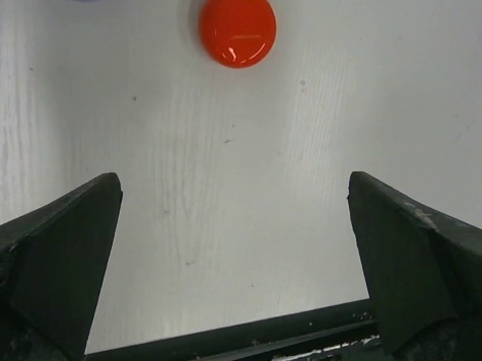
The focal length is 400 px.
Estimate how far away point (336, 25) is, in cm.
28.1
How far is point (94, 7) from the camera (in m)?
0.218
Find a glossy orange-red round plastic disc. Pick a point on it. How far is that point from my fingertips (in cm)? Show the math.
Where the fingertips would meet: at (232, 180), depth ≈ 14.9 cm
Glossy orange-red round plastic disc: at (237, 27), depth ≈ 23.3 cm
Ahead = object depth − fingertip depth = 23.3 − 14.9 = 8.4 cm
Right of the fingertips ≈ 0.2 cm
Down from the fingertips ≈ -7.9 cm
Straight-line distance = √(ahead² + right² + down²) = √(8.4² + 0.2² + (-7.9)²) = 11.5 cm
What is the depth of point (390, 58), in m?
0.307
